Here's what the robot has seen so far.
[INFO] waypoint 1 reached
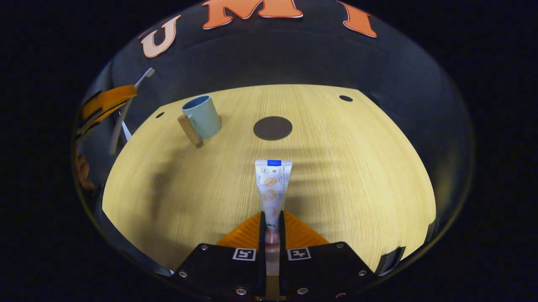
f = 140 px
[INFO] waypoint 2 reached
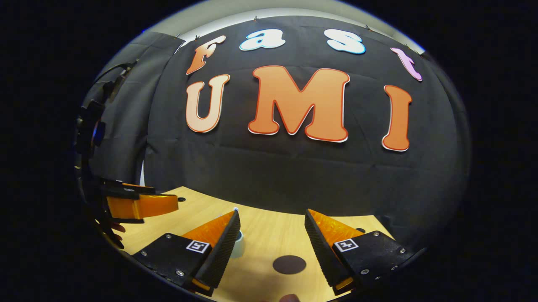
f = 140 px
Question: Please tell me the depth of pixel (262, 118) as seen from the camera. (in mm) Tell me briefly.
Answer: The distance from the camera to pixel (262, 118) is 485 millimetres.

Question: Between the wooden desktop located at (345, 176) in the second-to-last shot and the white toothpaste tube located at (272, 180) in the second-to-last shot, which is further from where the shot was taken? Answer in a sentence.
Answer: As for the white toothpaste tube located at (272, 180) in the second-to-last shot and the wooden desktop located at (345, 176) in the second-to-last shot, the farther away is the wooden desktop.

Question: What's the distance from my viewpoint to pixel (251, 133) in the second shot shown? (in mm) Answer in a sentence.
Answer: The camera is separated from pixel (251, 133) in the second shot shown by 510 millimetres.

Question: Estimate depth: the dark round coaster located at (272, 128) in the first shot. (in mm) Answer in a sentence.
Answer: The dark round coaster located at (272, 128) in the first shot lies at roughly 321 millimetres from the camera.

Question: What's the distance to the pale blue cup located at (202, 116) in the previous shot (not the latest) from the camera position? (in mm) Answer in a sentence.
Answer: From where the picture was taken, the pale blue cup located at (202, 116) in the previous shot (not the latest) is about 273 millimetres away.

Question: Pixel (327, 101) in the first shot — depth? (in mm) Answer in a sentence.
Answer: Pixel (327, 101) in the first shot is at a depth of 394 millimetres.

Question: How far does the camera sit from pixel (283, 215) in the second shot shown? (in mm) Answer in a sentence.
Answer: The depth of pixel (283, 215) in the second shot shown is 533 millimetres.

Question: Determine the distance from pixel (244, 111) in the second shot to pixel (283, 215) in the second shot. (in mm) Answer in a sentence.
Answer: The distance separating pixel (244, 111) in the second shot and pixel (283, 215) in the second shot is roughly 523 millimetres.

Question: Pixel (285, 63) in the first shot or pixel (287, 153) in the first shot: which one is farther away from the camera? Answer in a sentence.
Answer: Between pixel (285, 63) in the first shot and pixel (287, 153) in the first shot, the one lying at greater depth is pixel (285, 63) in the first shot.

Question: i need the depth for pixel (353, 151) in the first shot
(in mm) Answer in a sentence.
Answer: Pixel (353, 151) in the first shot lies at roughly 255 millimetres from the camera.

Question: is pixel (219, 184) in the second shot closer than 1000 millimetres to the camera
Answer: yes

